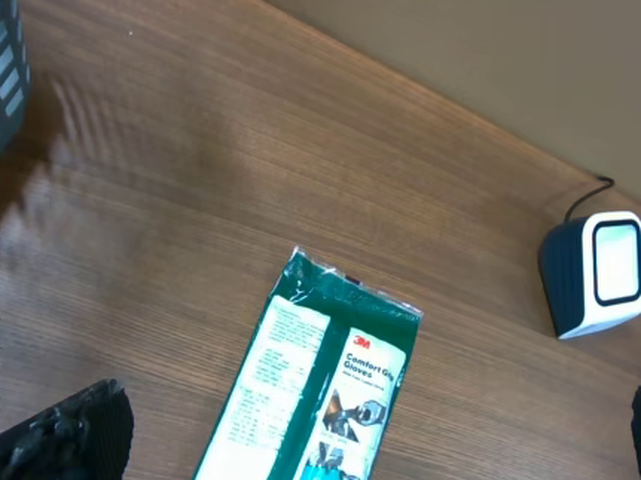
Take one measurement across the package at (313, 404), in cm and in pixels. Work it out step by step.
Actual span ≈ 13.0 cm
Endpoints: (238, 373), (383, 434)
Span in pixels = sqrt((383 - 238)^2 + (434 - 373)^2) = 157 px
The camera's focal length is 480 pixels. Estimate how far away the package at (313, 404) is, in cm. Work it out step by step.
Depth = focal length * actual span / span in pixels = 480 * 13.0 / 157 = 39.7 cm
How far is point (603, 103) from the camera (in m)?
0.52
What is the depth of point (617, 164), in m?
0.60
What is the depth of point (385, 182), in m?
0.50
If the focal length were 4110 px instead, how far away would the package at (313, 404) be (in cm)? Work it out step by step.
Depth = focal length * actual span / span in pixels = 4110 * 13.0 / 157 = 340.3 cm
